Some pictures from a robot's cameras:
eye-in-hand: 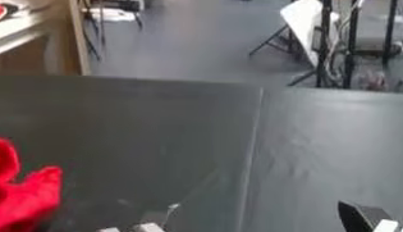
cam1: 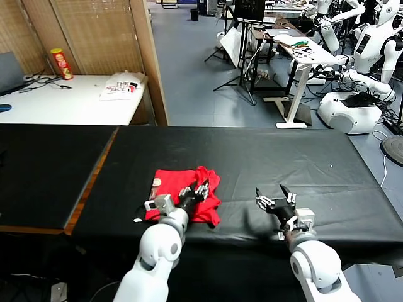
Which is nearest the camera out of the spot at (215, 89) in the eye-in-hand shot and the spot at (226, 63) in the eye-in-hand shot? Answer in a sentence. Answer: That's the spot at (215, 89) in the eye-in-hand shot.
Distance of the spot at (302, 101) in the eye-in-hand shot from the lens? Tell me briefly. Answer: Somewhere near 22.7 inches.
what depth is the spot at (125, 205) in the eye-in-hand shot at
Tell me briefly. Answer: Approximately 15.2 inches.
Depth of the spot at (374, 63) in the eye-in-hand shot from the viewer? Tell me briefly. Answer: Roughly 124.2 inches.
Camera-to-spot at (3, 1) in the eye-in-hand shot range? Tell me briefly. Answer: Somewhere near 45.9 inches.
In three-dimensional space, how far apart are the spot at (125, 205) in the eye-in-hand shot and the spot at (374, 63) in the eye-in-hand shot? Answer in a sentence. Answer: They're about 123.8 inches apart.
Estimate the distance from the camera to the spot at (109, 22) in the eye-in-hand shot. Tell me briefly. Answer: Maybe 178.4 inches.
